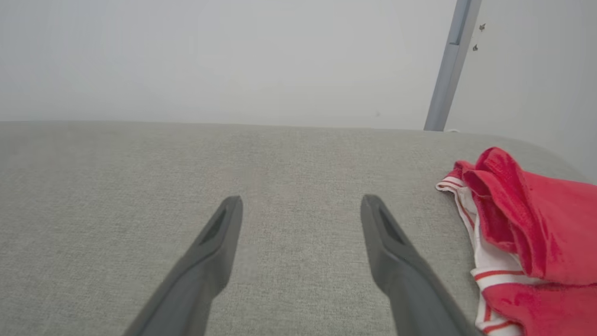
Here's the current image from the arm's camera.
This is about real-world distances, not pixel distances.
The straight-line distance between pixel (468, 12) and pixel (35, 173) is 737 millimeters.
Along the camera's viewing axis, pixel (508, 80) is 649 millimeters out.
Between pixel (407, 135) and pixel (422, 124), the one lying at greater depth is pixel (422, 124).
